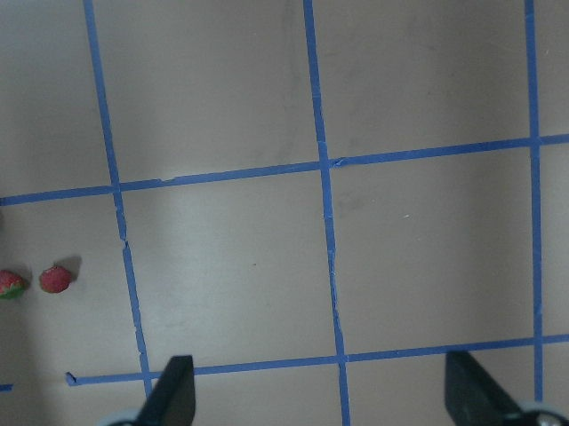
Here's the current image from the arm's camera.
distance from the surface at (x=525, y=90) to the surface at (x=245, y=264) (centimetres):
37.3
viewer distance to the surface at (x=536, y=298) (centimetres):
48.9
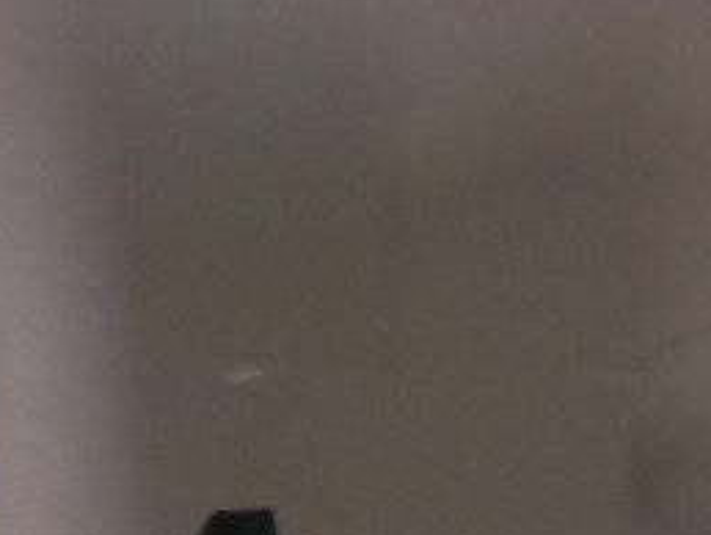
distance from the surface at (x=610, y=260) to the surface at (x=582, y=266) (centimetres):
0.4
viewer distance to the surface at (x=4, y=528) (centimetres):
23.1
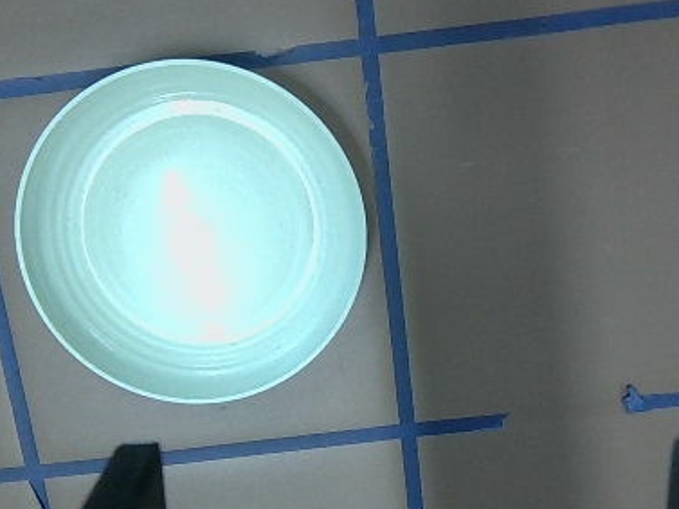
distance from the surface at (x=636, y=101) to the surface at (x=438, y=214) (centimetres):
13.0
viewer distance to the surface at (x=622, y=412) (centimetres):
52.7
